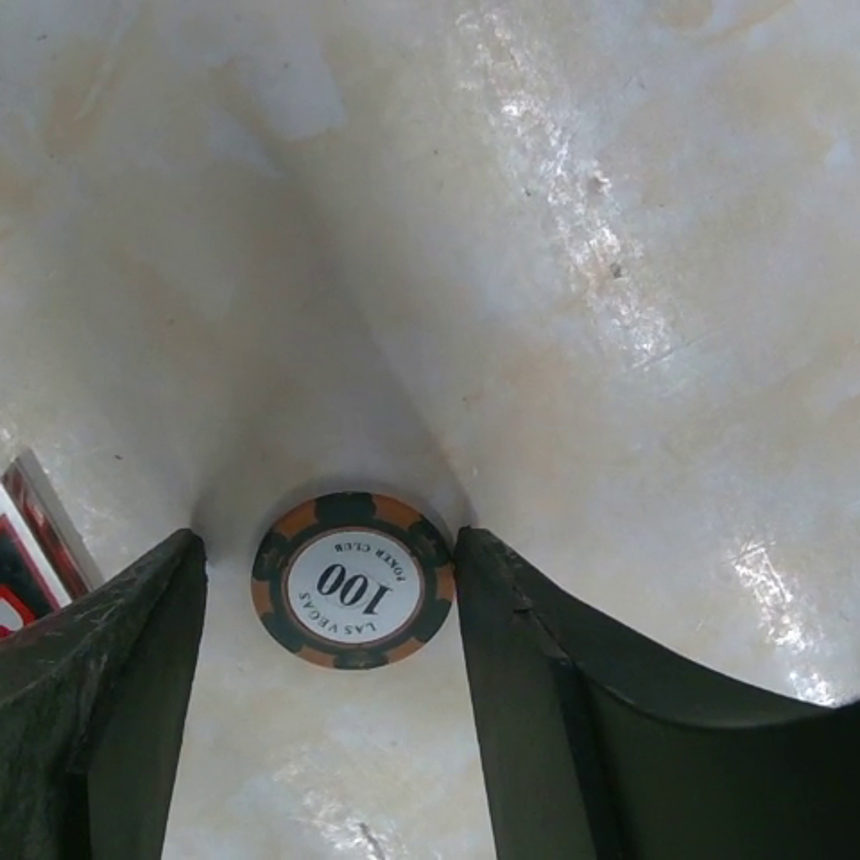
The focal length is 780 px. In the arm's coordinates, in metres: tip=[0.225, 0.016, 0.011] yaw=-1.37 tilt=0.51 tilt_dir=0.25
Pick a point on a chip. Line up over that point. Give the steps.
Chip: pixel (355, 563)
Where the gripper would land: (333, 542)
Gap right in the image ≈ 0.004 m
Gap up in the image ≈ -0.004 m
Image right, in the arm's axes = (cos(yaw), sin(yaw)) = (cos(-1.37), sin(-1.37)) = (0.199, -0.980)
Image up, in the arm's axes = (-sin(yaw), cos(yaw)) = (0.980, 0.199)
Move = gap right · image right + gap up · image up = 0.004 · (0.199, -0.980) + (-0.004) · (0.980, 0.199) = (-0.003, -0.005) m
New position = tip + move = (0.225, 0.016) + (-0.003, -0.005) = (0.222, 0.011) m
Distance to move = √((-0.003)² + (-0.005)²) = 0.006 m
Lined up already (within 0.02 m)? 0.006 < 0.02, so yes
